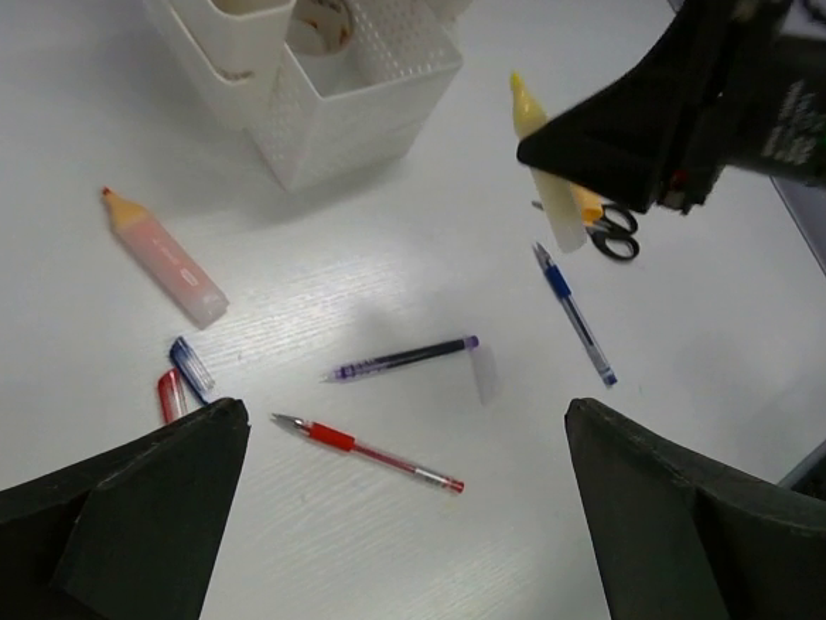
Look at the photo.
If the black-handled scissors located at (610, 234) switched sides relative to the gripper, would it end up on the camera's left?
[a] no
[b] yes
b

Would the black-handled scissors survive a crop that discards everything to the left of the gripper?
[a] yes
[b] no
a

